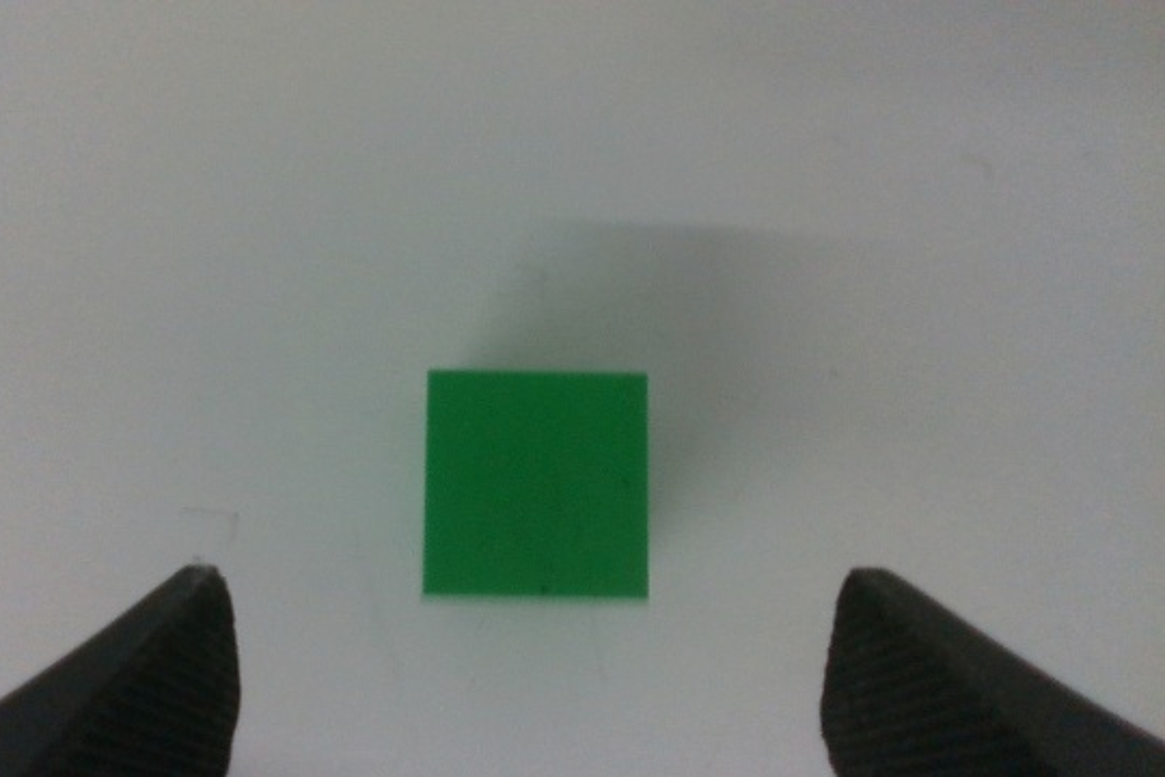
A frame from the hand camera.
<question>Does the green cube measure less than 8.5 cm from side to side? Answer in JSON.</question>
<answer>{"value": true}</answer>
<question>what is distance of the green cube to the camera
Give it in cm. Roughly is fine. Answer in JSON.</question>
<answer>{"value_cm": 22}</answer>
